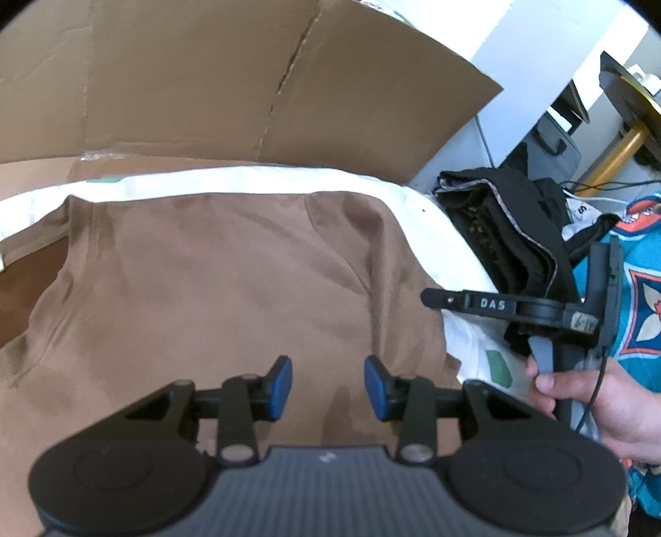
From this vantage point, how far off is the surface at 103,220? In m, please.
About 0.180 m.
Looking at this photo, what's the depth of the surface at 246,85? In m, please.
About 0.261 m.
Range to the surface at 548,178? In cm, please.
About 56.3 cm.
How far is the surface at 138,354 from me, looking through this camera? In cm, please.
About 14.9 cm.
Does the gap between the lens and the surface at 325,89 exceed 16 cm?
Yes.
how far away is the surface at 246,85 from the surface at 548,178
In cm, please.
About 67.5 cm.
